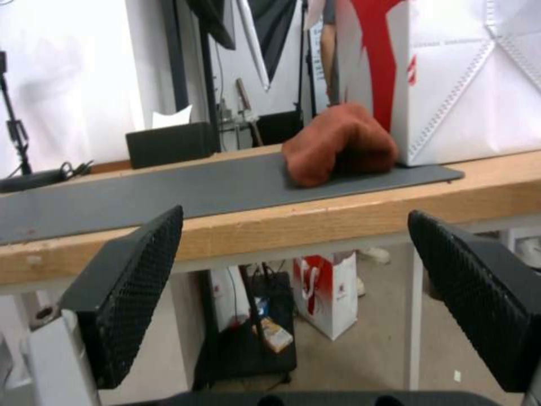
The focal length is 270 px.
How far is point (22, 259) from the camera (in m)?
0.247
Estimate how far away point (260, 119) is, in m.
2.792
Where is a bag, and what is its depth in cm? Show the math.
Pixel: (324, 279)
Edges: (294, 297), (357, 295)
Span in pixels = √((357 − 294)² + (297 − 295)²) = 63 px
Actual span ≈ 32.9 cm
Distance from the camera = focal length × actual span ÷ span in pixels = 270 × 32.9 ÷ 63 = 141.0 cm
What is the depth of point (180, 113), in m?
0.872
